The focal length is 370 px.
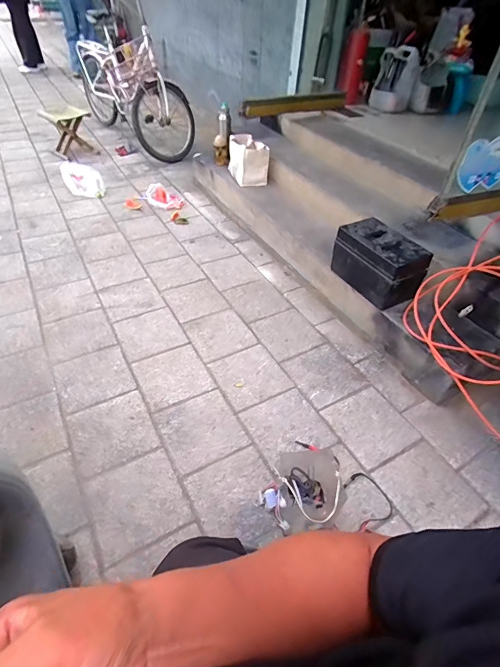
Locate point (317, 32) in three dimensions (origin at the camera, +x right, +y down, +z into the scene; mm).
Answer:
(388, -1740, 2150)

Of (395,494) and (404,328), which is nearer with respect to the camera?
(395,494)

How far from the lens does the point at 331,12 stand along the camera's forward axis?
2094 millimetres

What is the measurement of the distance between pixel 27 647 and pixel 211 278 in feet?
5.375

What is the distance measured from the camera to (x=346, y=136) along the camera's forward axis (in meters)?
1.996

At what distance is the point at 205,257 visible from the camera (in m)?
1.915

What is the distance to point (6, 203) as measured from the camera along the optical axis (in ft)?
7.220

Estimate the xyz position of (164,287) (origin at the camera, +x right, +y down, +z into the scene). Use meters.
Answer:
(-0.406, -0.219, 1.772)

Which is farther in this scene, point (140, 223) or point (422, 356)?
point (140, 223)

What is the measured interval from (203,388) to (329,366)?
0.476 metres

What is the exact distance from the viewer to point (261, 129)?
95.91 inches

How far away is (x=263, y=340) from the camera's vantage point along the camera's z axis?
1.496 metres

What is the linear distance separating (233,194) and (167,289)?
0.752 m

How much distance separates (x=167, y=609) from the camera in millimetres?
256

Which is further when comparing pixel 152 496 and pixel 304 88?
pixel 304 88

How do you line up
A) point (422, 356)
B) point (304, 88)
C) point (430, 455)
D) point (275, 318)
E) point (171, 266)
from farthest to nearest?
point (304, 88) → point (171, 266) → point (275, 318) → point (422, 356) → point (430, 455)

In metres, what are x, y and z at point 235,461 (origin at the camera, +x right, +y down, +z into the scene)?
(-0.045, 0.387, 1.125)

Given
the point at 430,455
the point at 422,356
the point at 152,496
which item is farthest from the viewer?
the point at 422,356

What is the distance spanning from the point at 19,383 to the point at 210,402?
0.662 metres

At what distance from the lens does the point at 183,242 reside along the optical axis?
199.0 centimetres

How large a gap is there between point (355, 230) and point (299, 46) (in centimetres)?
157.1

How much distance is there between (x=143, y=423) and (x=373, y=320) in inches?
35.76

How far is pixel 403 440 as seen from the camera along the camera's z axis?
1.163 metres
